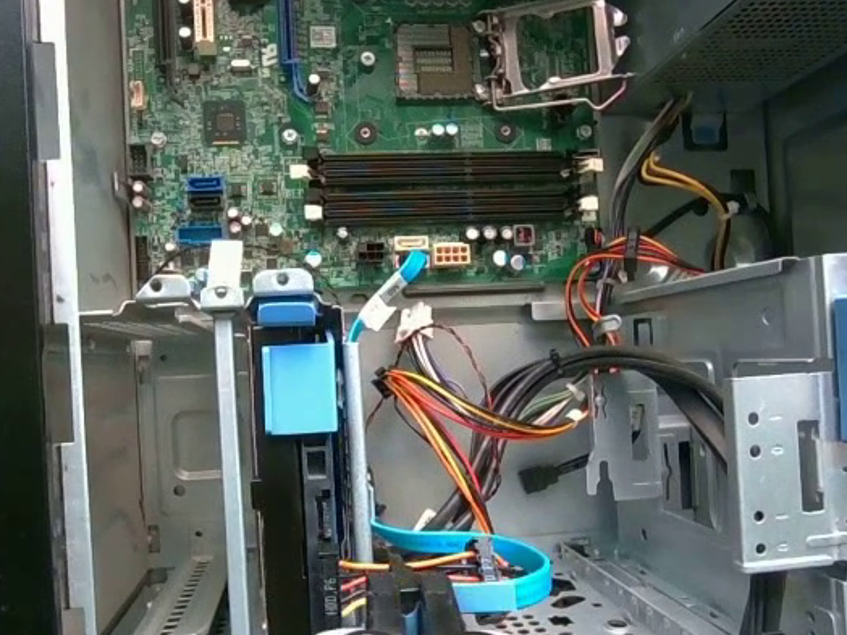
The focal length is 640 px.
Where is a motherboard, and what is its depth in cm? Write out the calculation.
Location: (312, 118)
Opposite edges: (130, 125), (594, 125)
Size in pixels = 594 - 130 = 464 px
Real size ≈ 24.4 cm
Distance from the camera = focal length * real size / size in pixels = 640 * 24.4 / 464 = 33.7 cm
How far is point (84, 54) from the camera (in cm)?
26.4
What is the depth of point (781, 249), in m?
0.355
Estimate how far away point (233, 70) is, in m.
0.325
